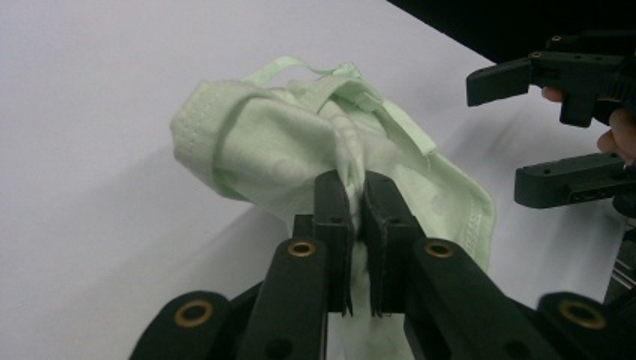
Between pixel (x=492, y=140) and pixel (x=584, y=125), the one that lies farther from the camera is pixel (x=492, y=140).
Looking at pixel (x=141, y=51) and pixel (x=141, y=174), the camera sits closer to pixel (x=141, y=174).
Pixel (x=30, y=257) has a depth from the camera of 160 mm.
